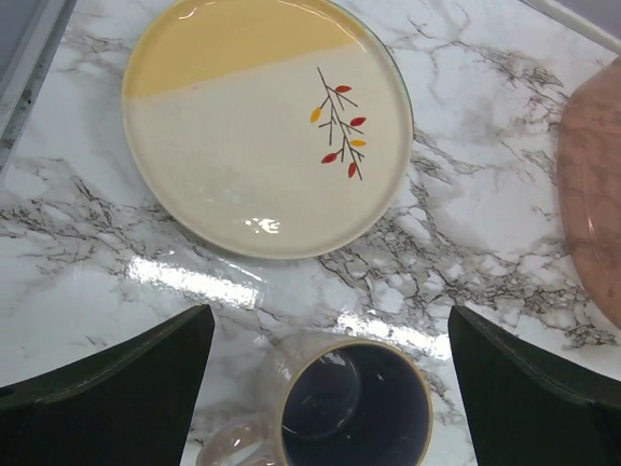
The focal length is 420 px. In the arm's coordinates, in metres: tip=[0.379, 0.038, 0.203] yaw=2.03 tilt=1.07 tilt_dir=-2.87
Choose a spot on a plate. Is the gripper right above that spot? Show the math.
Plate: at (266, 112)
Going straight down, the gripper lands at: (263, 328)
Offset right in the image ≈ -0.007 m
Offset up in the image ≈ 0.154 m
Image right, in the arm's axes = (cos(yaw), sin(yaw)) = (cos(2.03), sin(2.03)) = (-0.443, 0.896)
Image up, in the arm's axes = (-sin(yaw), cos(yaw)) = (-0.896, -0.443)
Move = offset right × image right + offset up × image up = -0.007 × (-0.443, 0.896) + 0.154 × (-0.896, -0.443) = (-0.135, -0.074) m
Goal = tip + move = (0.379, 0.038) + (-0.135, -0.074) = (0.244, -0.036) m
Distance to move = √((-0.135)² + (-0.074)²) = 0.154 m
Lined up (within 0.02 m)? 0.154 ≥ 0.02, so no
